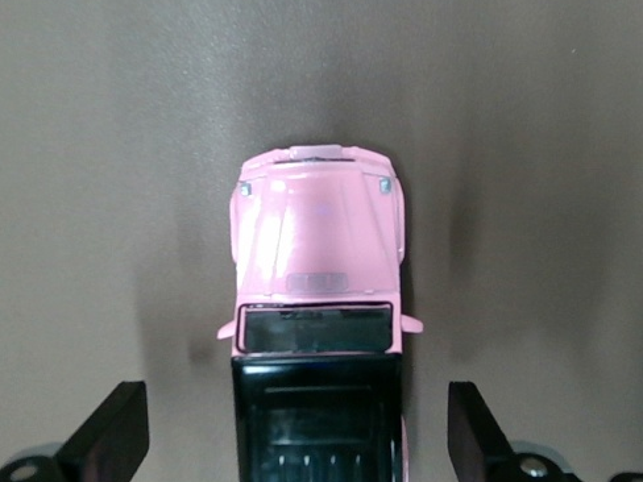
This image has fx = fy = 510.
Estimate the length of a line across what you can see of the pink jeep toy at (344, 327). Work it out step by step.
True size: about 5.7 cm
Edge pixels: (224, 327), (422, 327)
Size in pixels = 422 - 224 = 198 px
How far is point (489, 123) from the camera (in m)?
0.158
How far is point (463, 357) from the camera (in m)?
0.168
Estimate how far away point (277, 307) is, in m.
0.132
